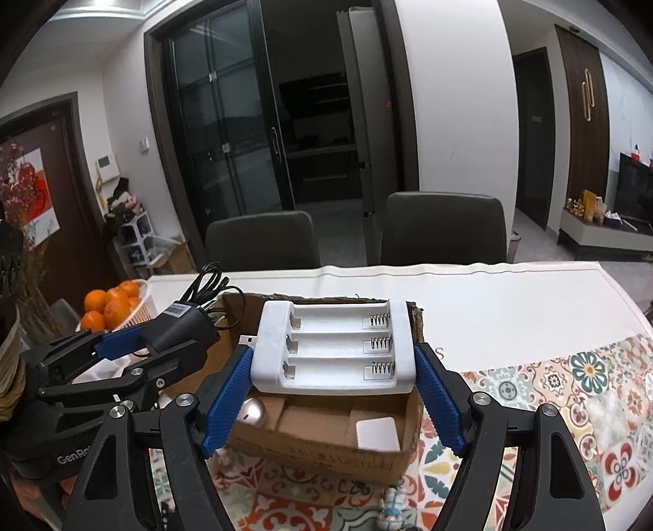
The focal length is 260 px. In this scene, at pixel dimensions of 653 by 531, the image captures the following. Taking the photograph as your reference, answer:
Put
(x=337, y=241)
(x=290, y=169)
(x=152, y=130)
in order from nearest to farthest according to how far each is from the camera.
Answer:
(x=152, y=130) → (x=337, y=241) → (x=290, y=169)

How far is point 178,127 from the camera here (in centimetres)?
131.3

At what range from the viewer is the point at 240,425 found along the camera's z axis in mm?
157

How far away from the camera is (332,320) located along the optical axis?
0.129 metres

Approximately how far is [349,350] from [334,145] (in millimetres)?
3250

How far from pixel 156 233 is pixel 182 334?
197.6cm

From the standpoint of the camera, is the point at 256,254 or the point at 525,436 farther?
the point at 256,254

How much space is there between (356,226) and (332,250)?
19.50 inches

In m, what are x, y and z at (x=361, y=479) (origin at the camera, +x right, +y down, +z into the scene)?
(0.033, 0.211, 0.188)

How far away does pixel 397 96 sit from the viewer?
3.447 ft

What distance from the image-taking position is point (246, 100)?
1.209m

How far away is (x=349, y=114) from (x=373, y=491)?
11.011 ft

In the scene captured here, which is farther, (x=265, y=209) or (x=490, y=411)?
(x=265, y=209)

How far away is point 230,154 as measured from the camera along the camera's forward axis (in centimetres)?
140.2

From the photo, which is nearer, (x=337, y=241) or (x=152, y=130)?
(x=152, y=130)

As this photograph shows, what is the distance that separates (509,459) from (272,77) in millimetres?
1670

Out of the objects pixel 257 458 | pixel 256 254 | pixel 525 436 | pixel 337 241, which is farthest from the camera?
pixel 337 241

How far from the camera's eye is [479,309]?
404mm

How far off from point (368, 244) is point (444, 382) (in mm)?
1705

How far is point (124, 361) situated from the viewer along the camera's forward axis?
12.21 inches

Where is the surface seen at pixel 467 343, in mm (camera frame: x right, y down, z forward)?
(220, 119, 345)

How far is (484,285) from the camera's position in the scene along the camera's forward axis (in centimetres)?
45.7

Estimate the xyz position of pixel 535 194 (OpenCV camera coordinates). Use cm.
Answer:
(245.1, -88.5, 219.9)
